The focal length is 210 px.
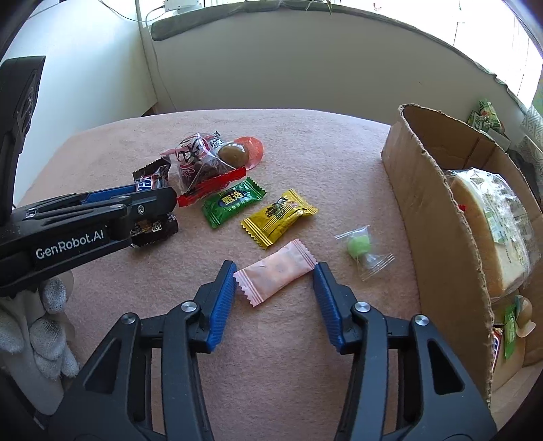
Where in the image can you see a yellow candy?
[278,217]

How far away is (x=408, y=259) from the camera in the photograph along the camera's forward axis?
12.0cm

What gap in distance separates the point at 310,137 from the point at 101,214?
190 mm

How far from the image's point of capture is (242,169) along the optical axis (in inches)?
6.02

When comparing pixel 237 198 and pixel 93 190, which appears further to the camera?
pixel 93 190

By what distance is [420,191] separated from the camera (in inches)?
4.12

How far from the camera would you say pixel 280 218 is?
0.134 m

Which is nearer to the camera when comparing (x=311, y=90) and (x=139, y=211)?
(x=139, y=211)

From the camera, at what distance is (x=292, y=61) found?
1.566 ft

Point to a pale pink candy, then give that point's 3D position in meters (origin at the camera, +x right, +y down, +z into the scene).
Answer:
[275, 274], at (0.001, 0.034, 0.116)

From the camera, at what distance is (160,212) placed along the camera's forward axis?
0.125 meters

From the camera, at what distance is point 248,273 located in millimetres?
116

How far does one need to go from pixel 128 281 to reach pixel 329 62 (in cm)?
64.6

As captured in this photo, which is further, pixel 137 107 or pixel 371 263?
pixel 137 107

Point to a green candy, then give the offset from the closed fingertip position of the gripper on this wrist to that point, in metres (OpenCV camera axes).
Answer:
(233, 202), offset (-0.029, -0.045, 0.019)

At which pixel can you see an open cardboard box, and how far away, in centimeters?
(427, 189), 9.5 centimeters

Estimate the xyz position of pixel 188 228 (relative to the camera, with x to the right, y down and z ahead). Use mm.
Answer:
(-61, 10, 142)

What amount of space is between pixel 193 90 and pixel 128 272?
65.4 cm

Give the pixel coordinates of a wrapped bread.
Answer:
[488,224]

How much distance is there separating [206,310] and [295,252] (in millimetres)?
66

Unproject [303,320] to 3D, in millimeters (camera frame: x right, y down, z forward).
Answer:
(17, 57, 103)

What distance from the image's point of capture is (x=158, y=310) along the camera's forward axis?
0.105 metres
